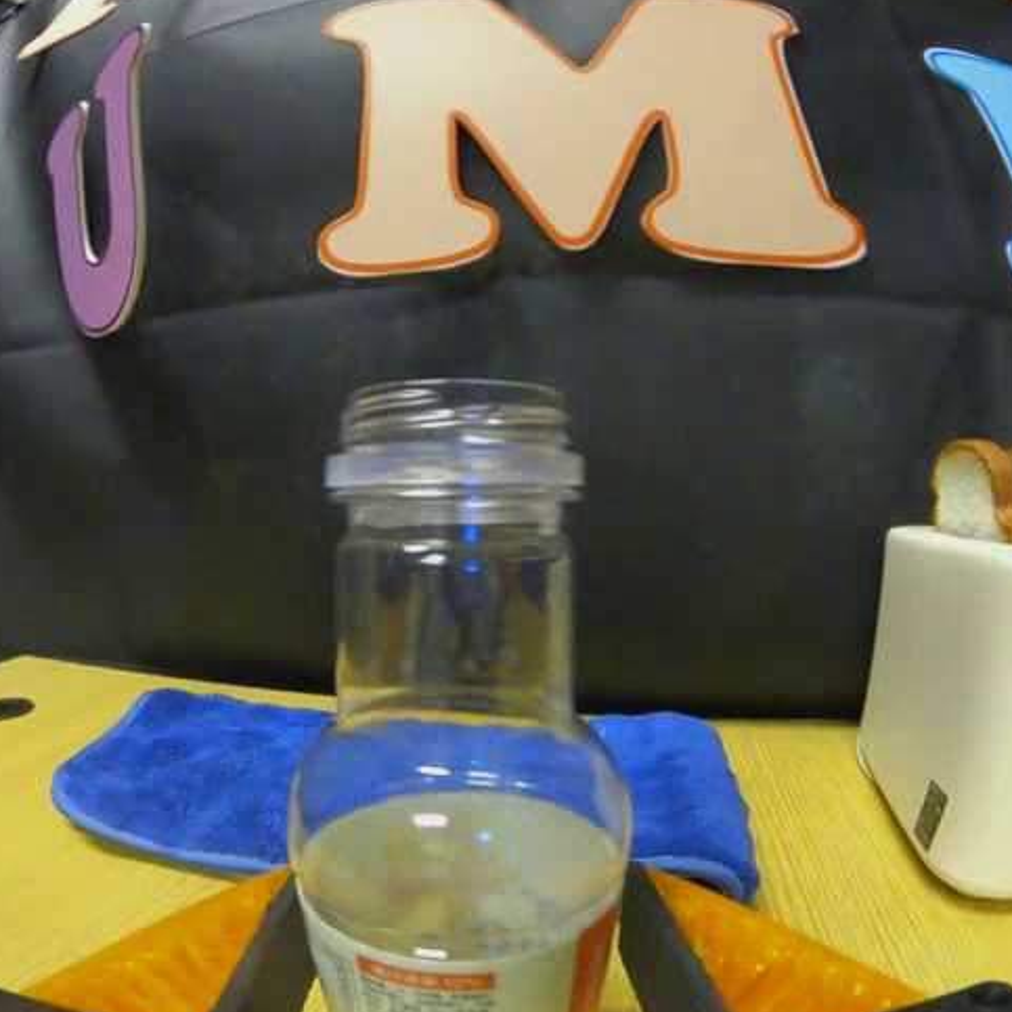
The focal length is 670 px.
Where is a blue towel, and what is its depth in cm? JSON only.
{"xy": [177, 788], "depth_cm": 29.6}
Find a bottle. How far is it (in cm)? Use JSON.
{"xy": [455, 782], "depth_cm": 9.8}
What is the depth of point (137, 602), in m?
0.527
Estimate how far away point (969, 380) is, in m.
0.340
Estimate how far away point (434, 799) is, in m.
0.097
